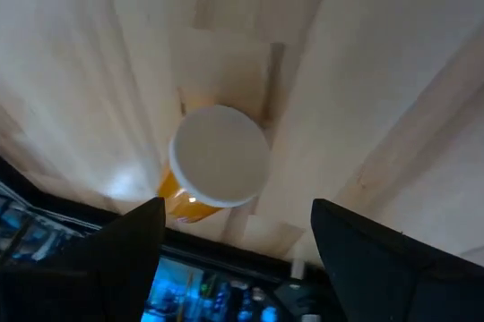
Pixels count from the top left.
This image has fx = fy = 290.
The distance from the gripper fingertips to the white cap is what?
25 mm.
